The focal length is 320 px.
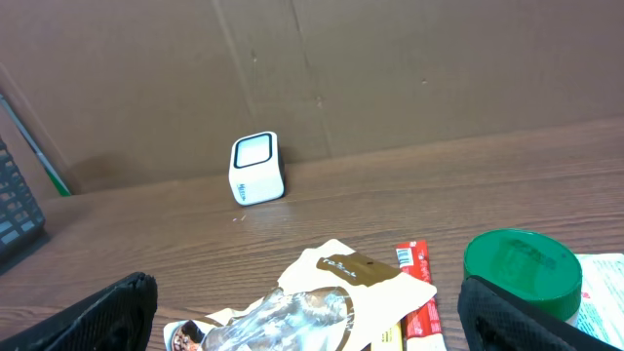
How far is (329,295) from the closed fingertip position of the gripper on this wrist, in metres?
0.214

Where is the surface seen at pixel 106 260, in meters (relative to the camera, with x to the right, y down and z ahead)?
(-0.332, 0.142, 0.515)

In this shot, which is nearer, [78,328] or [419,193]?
[78,328]

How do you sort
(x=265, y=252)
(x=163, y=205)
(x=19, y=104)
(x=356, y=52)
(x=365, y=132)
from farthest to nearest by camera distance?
(x=19, y=104)
(x=163, y=205)
(x=365, y=132)
(x=356, y=52)
(x=265, y=252)

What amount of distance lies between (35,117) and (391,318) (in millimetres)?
1027

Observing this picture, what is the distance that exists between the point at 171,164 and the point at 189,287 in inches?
18.20

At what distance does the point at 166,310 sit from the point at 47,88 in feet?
2.403

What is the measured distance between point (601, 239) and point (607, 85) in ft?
1.016

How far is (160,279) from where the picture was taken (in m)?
0.432

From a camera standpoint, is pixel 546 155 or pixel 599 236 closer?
pixel 599 236

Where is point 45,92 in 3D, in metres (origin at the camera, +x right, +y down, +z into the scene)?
(-0.663, -0.206, 0.786)

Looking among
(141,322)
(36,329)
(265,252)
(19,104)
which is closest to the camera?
(36,329)

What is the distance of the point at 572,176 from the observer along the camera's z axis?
39.5cm

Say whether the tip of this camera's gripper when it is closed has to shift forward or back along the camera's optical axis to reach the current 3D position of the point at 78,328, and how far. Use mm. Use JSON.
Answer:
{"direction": "back", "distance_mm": 30}

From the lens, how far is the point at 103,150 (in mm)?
831

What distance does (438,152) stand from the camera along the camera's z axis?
548 mm

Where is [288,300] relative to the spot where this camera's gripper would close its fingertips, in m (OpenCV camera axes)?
(-0.020, 0.086, 0.207)

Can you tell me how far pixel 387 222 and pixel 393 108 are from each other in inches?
9.74

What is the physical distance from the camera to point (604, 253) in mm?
277

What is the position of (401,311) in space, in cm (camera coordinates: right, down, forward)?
(7.8, 11.7, 26.7)

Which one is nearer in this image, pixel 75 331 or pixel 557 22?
pixel 75 331

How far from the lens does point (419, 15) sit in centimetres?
49.2

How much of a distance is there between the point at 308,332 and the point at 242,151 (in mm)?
375

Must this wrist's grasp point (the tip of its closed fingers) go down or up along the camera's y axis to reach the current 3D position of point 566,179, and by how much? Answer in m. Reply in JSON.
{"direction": "up", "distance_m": 0.028}

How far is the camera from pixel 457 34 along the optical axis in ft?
1.610

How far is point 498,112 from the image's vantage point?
53.1 cm

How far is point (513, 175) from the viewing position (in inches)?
17.03
